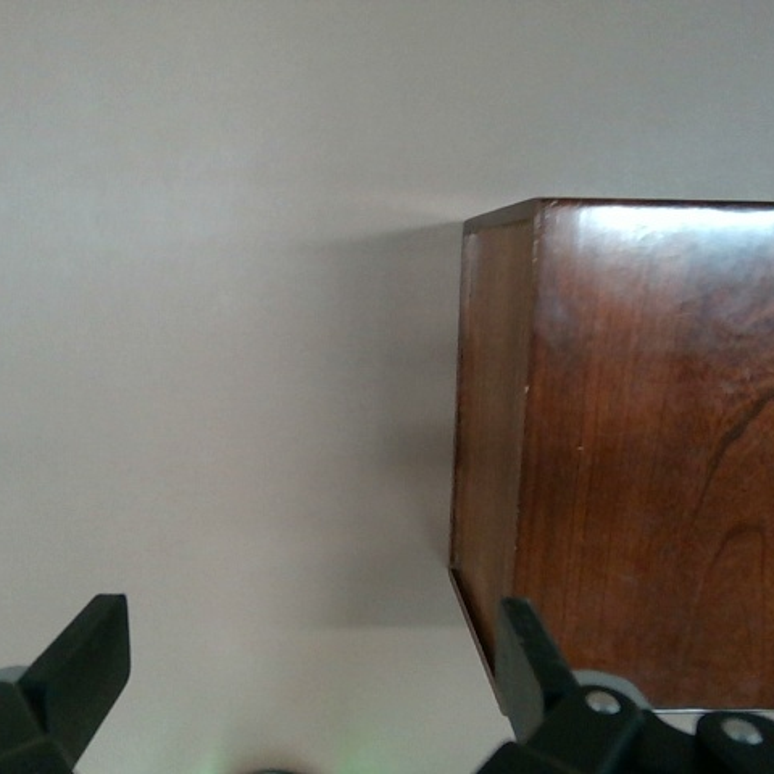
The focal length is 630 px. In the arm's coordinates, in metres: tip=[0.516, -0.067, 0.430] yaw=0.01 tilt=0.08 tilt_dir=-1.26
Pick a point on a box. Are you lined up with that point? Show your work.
Box: pixel (669, 452)
Spot straight below the gripper: (329, 384)
Offset right in the picture: about 0.217 m
Offset up in the picture: about -0.018 m
Picture right, in the arm's axes = (cos(yaw), sin(yaw)) = (cos(0.01), sin(0.01)) = (1.000, 0.010)
Picture up, in the arm's axes = (-sin(yaw), cos(yaw)) = (-0.010, 1.000)
Move = offset right * picture right + offset up * picture up = 0.217 * (1.000, 0.010) + (-0.018) * (-0.010, 1.000) = (0.217, -0.016) m
Target = tip + move = (0.516, -0.067) + (0.217, -0.016) = (0.733, -0.083) m
Length of the move = sqrt(0.217^2 + (-0.016)^2) = 0.218 m
Lined up (within 0.02 m)? 0.218 >= 0.02, so no
